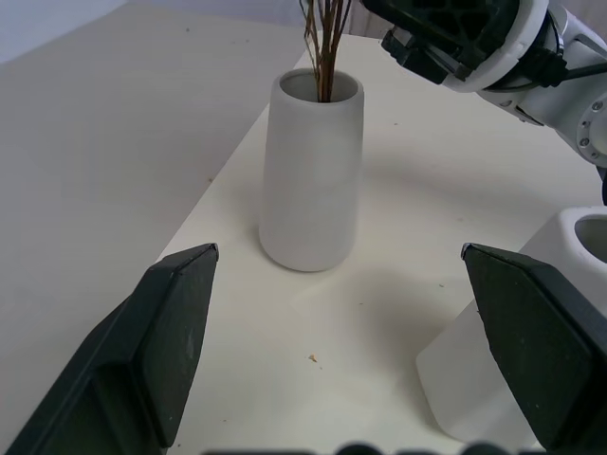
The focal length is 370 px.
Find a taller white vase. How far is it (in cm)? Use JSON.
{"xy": [312, 171], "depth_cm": 24.0}
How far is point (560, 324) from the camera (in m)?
0.07
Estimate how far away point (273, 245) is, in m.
0.29
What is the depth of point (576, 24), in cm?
19.7
